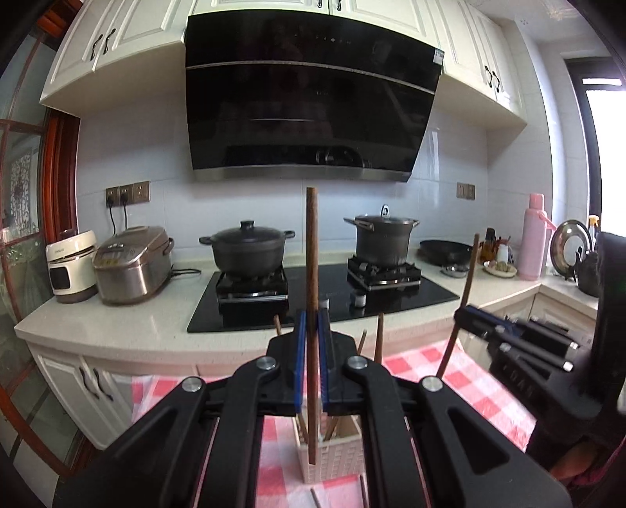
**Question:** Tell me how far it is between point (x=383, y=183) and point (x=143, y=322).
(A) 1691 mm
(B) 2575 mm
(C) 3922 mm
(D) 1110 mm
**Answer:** (D) 1110 mm

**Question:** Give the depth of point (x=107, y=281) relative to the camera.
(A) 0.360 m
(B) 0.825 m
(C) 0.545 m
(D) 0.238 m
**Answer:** (C) 0.545 m

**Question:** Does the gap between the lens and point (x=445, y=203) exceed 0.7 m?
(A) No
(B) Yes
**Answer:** (B) Yes

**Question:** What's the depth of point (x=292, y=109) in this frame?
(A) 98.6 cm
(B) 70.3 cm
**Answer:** (B) 70.3 cm

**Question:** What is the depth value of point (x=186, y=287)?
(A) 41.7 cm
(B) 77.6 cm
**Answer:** (B) 77.6 cm

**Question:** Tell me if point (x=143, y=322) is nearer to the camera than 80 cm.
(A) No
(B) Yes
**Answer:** (B) Yes

